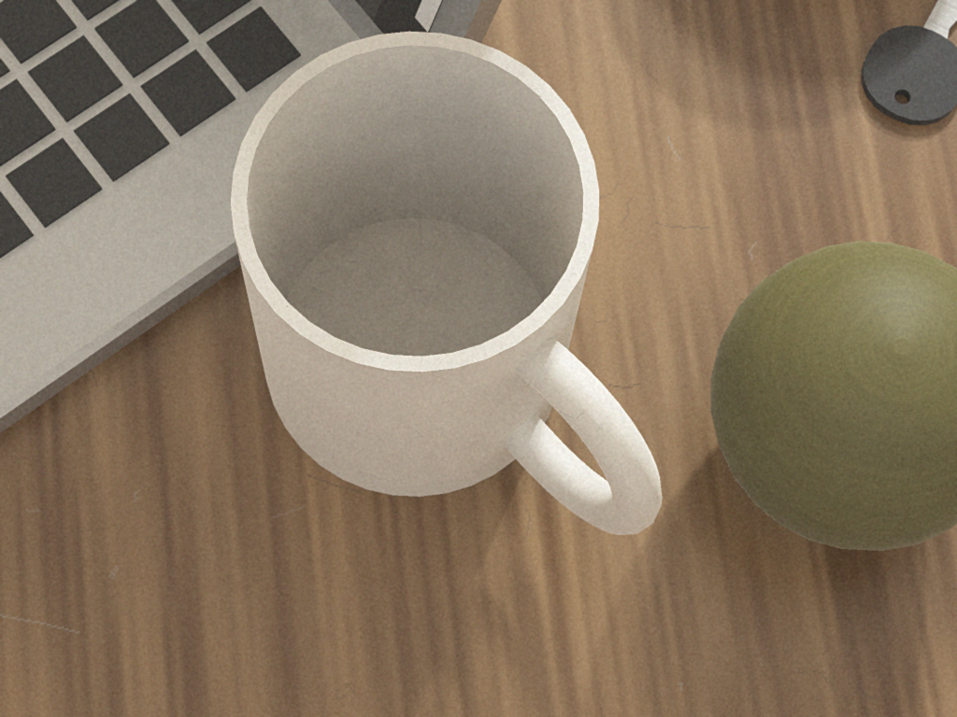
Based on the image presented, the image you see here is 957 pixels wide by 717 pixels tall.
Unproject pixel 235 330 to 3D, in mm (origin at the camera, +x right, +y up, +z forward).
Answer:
(-57, 6, 468)

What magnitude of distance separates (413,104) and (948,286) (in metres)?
0.12

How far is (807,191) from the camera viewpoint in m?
0.48

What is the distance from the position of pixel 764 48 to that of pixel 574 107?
0.165 feet

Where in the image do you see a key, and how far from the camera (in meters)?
[915, 69], 0.492 meters

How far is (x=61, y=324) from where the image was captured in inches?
17.90

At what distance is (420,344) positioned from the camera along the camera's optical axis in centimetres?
46.4

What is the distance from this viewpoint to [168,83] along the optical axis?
18.63 inches

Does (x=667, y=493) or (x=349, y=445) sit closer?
(x=349, y=445)

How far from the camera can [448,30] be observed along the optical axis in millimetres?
452

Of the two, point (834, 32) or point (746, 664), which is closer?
point (746, 664)

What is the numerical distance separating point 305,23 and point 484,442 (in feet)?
0.39

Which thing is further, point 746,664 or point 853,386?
point 746,664

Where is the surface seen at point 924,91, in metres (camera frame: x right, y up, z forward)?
(0.109, 0.065, 0.491)

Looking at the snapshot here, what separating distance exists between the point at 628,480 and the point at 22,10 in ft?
0.64

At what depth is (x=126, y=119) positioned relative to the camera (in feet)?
1.54

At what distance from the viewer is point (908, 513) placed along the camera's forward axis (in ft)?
1.34

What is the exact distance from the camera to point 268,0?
1.582 feet
